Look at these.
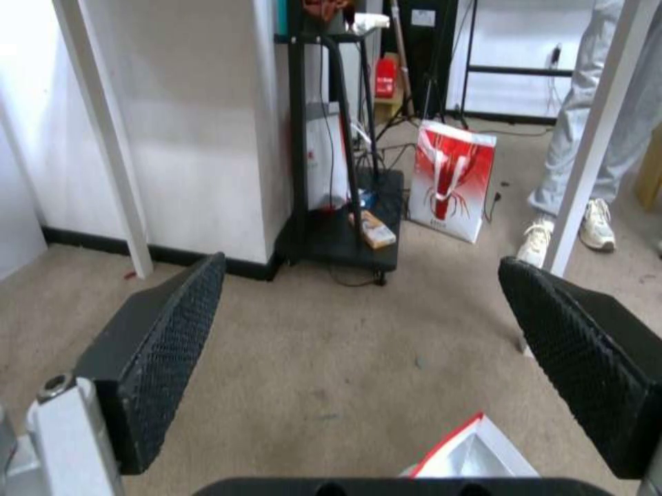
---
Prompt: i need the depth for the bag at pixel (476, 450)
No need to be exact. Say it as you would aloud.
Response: Forty centimetres

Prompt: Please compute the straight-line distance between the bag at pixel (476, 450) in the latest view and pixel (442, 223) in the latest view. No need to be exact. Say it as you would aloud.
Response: One hundred two centimetres

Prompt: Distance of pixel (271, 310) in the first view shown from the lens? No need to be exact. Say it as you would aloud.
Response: One hundred two centimetres

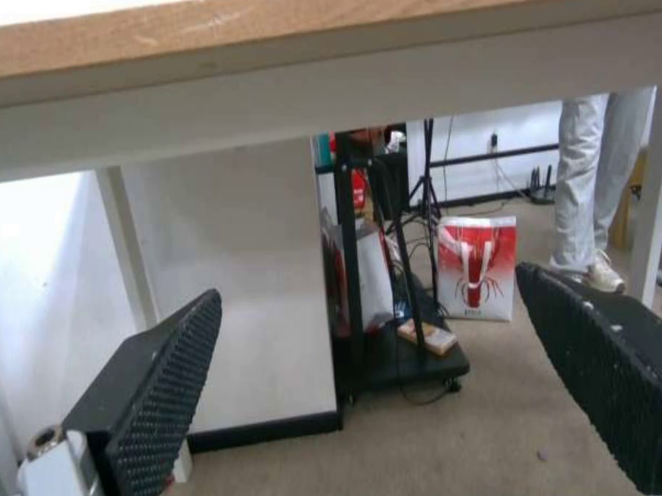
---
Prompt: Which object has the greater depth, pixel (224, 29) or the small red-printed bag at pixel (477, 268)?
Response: The small red-printed bag at pixel (477, 268)

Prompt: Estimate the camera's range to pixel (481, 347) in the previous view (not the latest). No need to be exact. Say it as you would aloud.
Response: Ninety-two centimetres

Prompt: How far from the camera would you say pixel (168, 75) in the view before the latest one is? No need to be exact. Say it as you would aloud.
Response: Ninety-three centimetres

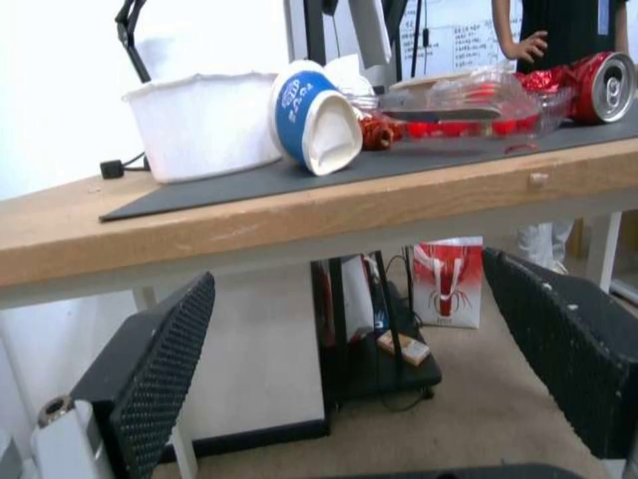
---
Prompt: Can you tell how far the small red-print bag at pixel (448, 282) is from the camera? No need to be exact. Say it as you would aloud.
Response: One hundred forty-one centimetres

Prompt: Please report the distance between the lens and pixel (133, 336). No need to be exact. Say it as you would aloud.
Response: Eight centimetres

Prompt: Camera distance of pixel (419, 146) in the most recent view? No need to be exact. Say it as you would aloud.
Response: Thirty-nine centimetres

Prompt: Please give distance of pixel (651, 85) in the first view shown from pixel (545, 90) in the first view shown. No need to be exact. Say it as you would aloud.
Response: One hundred fifty-seven centimetres

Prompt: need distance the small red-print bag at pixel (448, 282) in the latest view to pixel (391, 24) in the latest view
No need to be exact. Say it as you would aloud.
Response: Eighty-four centimetres

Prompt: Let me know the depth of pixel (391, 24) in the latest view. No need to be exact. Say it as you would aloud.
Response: One hundred twenty-nine centimetres

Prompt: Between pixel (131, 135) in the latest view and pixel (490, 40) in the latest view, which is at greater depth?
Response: Pixel (490, 40) in the latest view

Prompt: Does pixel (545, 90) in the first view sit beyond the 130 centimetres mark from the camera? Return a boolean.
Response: True

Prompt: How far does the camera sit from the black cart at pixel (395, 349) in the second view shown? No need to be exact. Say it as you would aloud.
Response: One hundred eighteen centimetres

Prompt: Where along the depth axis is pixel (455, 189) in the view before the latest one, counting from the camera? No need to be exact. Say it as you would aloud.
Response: Three hundred centimetres

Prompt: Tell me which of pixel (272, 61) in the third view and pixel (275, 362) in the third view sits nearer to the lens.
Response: Pixel (272, 61) in the third view

